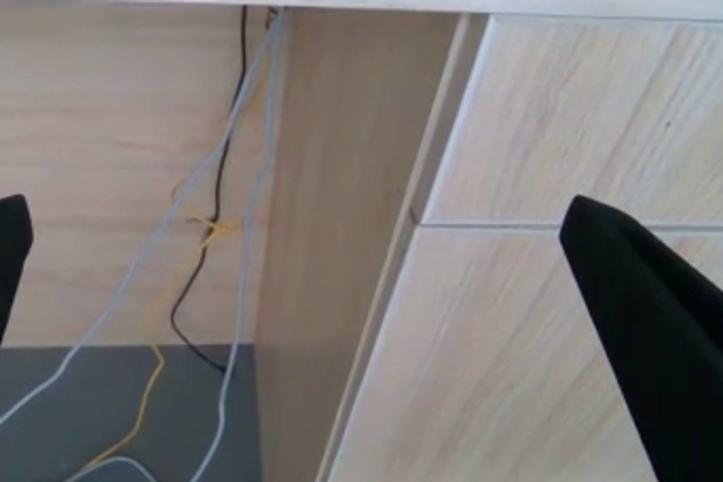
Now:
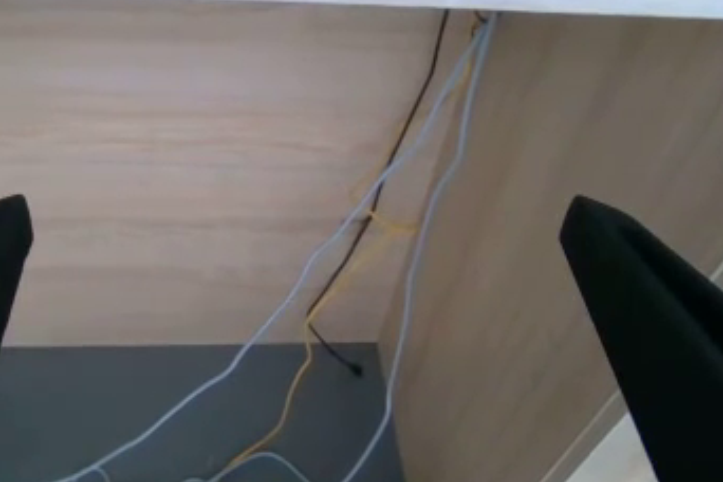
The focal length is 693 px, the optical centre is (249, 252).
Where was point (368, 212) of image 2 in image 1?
[211, 211]
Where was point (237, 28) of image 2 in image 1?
[34, 23]
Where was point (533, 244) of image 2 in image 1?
[309, 246]
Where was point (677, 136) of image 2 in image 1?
[365, 133]
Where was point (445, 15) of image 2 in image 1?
[241, 9]
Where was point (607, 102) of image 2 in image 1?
[339, 97]
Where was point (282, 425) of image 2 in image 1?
[140, 430]
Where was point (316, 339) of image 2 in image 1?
[179, 340]
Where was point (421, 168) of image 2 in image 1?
[257, 166]
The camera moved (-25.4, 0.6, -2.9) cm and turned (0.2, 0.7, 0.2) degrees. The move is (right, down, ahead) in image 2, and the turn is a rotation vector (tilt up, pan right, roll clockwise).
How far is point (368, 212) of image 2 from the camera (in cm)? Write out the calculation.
Match in image 1: (211, 211)
Lens distortion: small
With the camera's turn undone = (211, 211) rotated by (-0.2, -0.7, -0.2) degrees = (202, 214)
Shift in x = 202 - 368 = -166 px
Pixels from centre = 202 - 249 = -47 px
Depth = (focal length · move right - pixels from centre · move ahead) / shift = (693 · (-25.4) - (-47) · (-2.9)) / (-166) = (-17602.2 - 136.3) / (-166) = -17738.5 / (-166) = 106.9 cm
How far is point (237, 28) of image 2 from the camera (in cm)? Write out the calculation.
Match in image 1: (34, 23)
Lens distortion: small
With the camera's turn undone = (34, 23) rotated by (-0.2, -0.7, -0.2) degrees = (24, 26)
Shift in x = 24 - 237 = -213 px
Pixels from centre = 24 - 249 = -225 px
Depth = (focal length · move right - pixels from centre · move ahead) / shift = (693 · (-25.4) - (-225) · (-2.9)) / (-213) = (-17602.2 - 652.5) / (-213) = -18254.7 / (-213) = 85.7 cm
